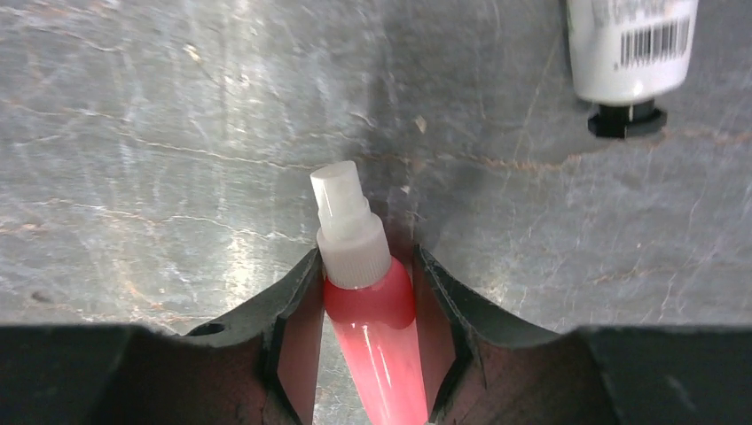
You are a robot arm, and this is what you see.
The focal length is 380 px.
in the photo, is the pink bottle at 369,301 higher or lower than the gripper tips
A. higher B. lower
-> B. lower
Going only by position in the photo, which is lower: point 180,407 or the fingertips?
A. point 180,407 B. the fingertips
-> A. point 180,407
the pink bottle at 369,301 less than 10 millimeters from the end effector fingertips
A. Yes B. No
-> B. No
